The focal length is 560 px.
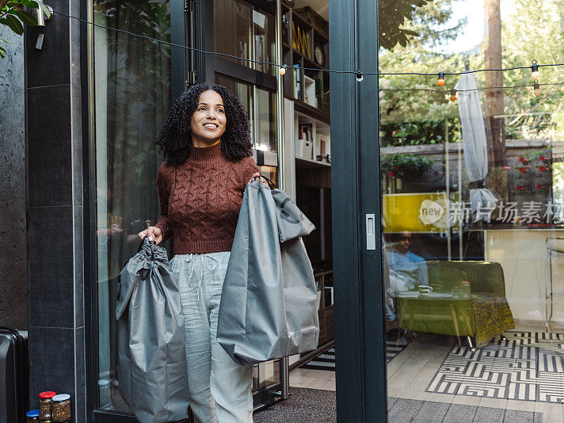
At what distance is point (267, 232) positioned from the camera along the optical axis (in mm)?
1685

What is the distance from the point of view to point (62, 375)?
8.49 feet

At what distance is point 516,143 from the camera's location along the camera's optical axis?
233 cm

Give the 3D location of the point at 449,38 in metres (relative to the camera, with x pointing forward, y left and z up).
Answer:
(2.37, -0.71, 0.74)

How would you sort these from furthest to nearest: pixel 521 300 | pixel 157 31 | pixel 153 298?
pixel 157 31 → pixel 521 300 → pixel 153 298

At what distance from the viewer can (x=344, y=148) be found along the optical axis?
2.05 m

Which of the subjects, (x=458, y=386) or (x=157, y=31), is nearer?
(x=458, y=386)

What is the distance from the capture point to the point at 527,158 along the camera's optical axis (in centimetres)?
223

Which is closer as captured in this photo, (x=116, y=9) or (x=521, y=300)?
(x=521, y=300)

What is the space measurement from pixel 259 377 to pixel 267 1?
2.09 m

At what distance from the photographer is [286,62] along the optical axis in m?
4.16

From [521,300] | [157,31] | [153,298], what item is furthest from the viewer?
[157,31]

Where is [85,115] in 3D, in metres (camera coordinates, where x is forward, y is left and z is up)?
(2.65, 0.94, 0.46)

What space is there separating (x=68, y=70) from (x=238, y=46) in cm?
84

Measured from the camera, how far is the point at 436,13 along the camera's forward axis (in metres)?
2.36

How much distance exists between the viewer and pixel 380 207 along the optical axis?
2.03 m

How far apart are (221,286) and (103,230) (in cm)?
109

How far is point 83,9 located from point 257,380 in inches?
80.0

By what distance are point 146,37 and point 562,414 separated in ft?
7.49

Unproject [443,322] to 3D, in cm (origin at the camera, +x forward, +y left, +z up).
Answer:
(222, -65, -44)

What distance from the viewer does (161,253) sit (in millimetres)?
1874

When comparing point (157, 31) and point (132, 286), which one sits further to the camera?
point (157, 31)

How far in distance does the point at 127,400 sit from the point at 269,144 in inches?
63.9
